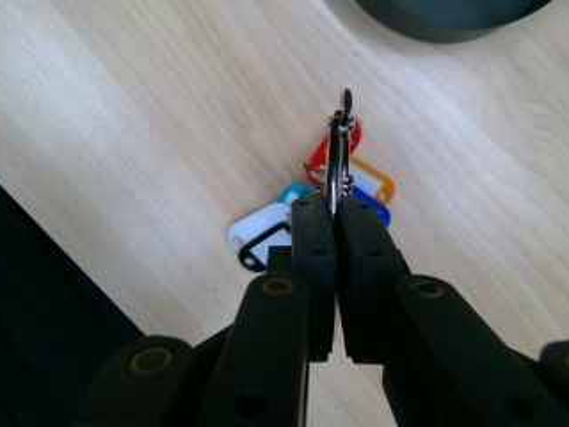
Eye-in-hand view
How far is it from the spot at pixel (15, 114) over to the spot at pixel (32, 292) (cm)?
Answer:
~10.8 cm.
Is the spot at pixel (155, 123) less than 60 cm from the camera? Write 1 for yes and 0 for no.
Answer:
1
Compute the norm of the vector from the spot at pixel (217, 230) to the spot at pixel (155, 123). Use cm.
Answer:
~7.3 cm.
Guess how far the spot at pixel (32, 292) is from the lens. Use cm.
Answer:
~24.6 cm.
